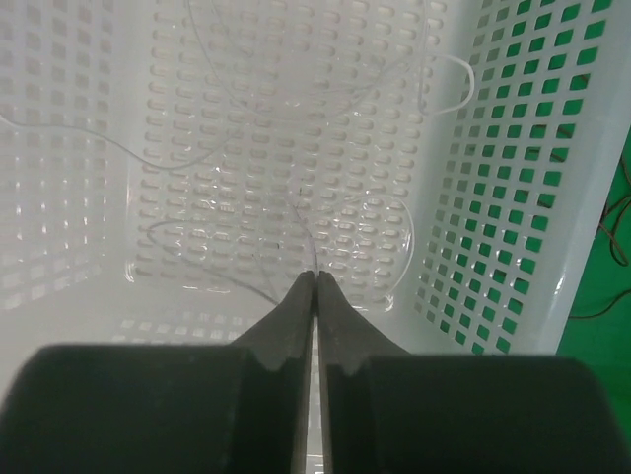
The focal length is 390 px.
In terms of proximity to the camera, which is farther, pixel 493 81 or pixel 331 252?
pixel 331 252

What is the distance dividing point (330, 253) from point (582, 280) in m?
0.198

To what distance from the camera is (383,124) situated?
0.248m

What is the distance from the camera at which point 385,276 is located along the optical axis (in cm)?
26.9

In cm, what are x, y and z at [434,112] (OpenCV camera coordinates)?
(7.6, -8.4, 24.7)

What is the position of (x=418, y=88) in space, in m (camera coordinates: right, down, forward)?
(0.065, -0.099, 0.245)

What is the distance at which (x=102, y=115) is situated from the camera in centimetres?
21.5

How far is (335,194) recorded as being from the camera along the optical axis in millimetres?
254

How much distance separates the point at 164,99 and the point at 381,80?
0.135 m

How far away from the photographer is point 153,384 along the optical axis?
33 millimetres

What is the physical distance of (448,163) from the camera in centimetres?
23.6

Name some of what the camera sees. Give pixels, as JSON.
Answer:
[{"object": "hair-thin cable strand", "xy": [305, 226]}, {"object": "dark wire", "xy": [612, 236]}]

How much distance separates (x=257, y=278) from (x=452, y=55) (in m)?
0.190

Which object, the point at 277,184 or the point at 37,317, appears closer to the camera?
the point at 37,317

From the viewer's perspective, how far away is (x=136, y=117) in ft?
0.760

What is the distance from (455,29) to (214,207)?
7.39 inches

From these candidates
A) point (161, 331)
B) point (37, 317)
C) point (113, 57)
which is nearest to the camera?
point (37, 317)

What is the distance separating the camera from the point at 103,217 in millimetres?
228
